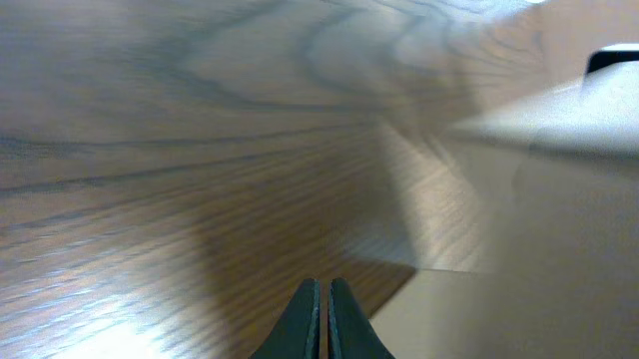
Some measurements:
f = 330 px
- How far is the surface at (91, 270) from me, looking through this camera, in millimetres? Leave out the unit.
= 130
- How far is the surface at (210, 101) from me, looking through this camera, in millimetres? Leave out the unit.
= 175
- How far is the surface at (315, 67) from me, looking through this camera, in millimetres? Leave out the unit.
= 232
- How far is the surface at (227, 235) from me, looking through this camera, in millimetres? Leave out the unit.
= 172
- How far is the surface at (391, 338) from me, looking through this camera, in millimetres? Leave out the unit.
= 243
